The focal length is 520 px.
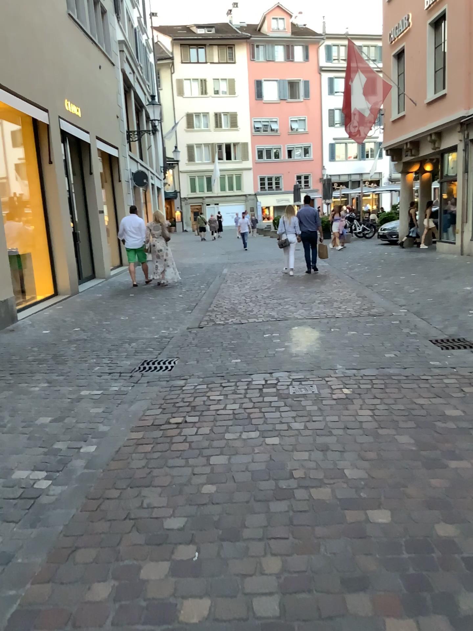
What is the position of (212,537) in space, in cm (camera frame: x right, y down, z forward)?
(-10, 97, 222)

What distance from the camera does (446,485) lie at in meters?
2.48

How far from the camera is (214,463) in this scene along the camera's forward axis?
9.55ft

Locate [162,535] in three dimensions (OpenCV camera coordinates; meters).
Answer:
(-0.32, 0.99, 2.28)

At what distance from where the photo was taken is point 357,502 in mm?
2398

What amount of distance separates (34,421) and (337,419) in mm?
2117

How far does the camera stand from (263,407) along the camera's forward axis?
3.72 metres

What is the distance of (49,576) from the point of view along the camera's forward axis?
6.77ft

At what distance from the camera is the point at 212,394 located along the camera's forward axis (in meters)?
4.07

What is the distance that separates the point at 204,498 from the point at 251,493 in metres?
0.23

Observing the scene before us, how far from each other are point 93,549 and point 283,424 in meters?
1.51

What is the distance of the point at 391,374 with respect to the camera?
425 centimetres

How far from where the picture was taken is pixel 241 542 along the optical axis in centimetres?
217

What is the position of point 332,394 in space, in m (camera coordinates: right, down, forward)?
(0.72, 0.64, 3.88)

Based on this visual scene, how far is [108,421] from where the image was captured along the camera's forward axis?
3666 millimetres

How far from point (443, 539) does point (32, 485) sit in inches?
81.7

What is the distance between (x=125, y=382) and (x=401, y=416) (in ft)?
7.63
